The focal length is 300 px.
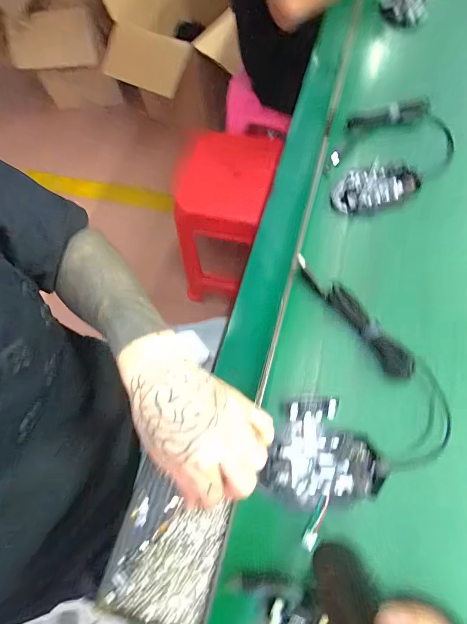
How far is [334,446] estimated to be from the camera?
0.282 meters

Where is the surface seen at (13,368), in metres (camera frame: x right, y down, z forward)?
(-0.155, 0.040, 0.210)

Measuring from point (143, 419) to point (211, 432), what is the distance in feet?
0.171

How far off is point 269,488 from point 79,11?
2.110 meters

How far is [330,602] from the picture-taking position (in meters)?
0.243

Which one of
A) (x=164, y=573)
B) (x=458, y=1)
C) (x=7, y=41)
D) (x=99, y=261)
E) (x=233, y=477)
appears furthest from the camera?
(x=7, y=41)

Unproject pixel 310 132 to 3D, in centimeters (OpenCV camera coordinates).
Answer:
(12.3, -28.6, 47.4)

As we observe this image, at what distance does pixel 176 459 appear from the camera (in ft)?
0.666

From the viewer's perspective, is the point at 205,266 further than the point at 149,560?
Yes

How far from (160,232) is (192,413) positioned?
51.07 inches

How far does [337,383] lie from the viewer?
0.345 metres

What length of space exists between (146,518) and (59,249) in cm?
26.5

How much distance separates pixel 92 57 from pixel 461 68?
167.0cm

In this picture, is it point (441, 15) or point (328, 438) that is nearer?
point (328, 438)

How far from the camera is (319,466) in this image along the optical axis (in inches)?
10.79

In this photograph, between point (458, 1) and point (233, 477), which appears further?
point (458, 1)

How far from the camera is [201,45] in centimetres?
124.5

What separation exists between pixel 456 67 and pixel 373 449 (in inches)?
63.80

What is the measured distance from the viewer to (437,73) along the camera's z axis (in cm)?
120.8

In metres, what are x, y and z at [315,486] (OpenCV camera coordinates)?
(0.076, 0.161, 0.270)

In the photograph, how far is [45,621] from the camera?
85.1 cm

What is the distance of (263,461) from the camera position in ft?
0.755

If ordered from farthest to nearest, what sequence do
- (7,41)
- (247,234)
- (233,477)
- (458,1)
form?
(7,41) > (458,1) > (247,234) > (233,477)
